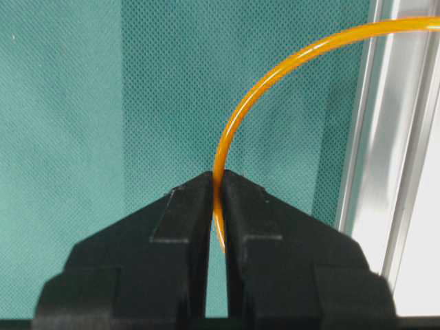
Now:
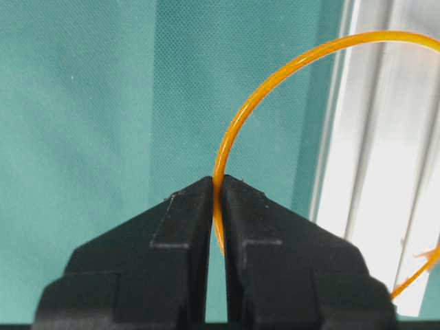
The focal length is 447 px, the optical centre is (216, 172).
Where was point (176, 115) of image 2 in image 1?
[156, 87]
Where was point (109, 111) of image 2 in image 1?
[67, 84]
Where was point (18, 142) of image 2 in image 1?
out of view
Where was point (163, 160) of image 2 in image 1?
[140, 148]
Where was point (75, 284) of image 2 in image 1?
on the gripper
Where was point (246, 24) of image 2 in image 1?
out of view
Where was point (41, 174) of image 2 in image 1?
out of view
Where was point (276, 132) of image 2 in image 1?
[291, 109]
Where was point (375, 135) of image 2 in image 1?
[432, 111]
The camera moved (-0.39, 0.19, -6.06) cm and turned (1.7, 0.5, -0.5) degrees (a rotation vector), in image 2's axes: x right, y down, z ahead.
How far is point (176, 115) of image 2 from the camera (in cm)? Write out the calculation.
In image 1: (156, 87)
Lens distortion: small
With the camera's turn undone = (156, 87) rotated by (-1.7, -0.5, 0.5) degrees = (153, 100)
Shift in x = 153 − 176 = -23 px
Pixels from centre = 153 − 216 = -63 px
Depth = (focal length × move right − pixels from centre × move ahead) / shift = (447 × (-0.39) − (-63) × (-6.06)) / (-23) = (-174.33 − 381.78) / (-23) = -556.11 / (-23) = 24.2 cm
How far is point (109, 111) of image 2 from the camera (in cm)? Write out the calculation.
In image 1: (67, 84)
Lens distortion: small
With the camera's turn undone = (67, 84) rotated by (-1.7, -0.5, 0.5) degrees = (64, 96)
Shift in x = 64 − 109 = -45 px
Pixels from centre = 64 − 216 = -152 px
Depth = (focal length × move right − pixels from centre × move ahead) / shift = (447 × (-0.39) − (-152) × (-6.06)) / (-45) = (-174.33 − 921.12) / (-45) = -1095.45 / (-45) = 24.3 cm
